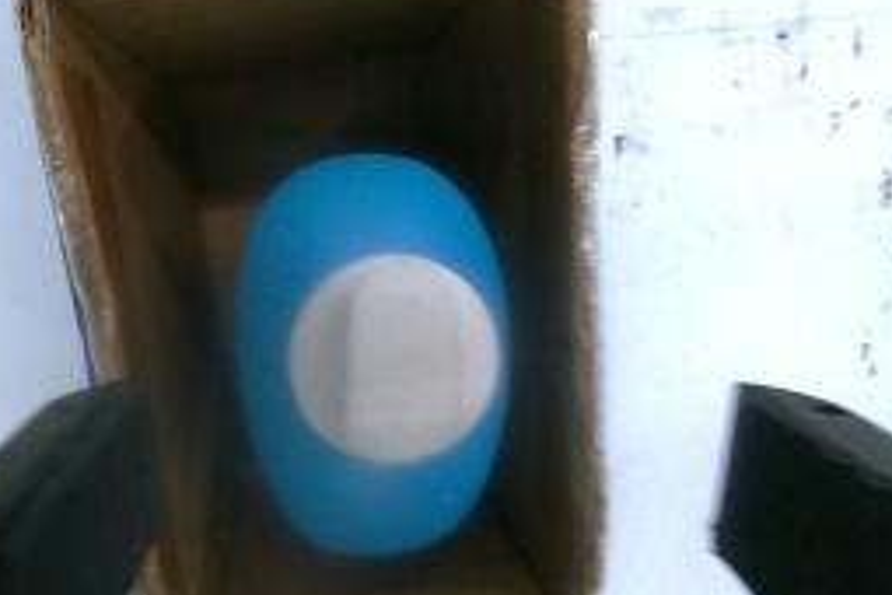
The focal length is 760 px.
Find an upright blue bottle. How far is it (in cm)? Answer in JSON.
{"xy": [372, 358], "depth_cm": 11.8}
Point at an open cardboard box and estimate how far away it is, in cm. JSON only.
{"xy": [117, 281], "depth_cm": 15.4}
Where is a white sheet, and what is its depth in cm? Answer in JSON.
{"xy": [844, 250], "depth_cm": 31.8}
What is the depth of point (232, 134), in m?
0.293
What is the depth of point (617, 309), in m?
0.316
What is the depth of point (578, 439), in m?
0.156
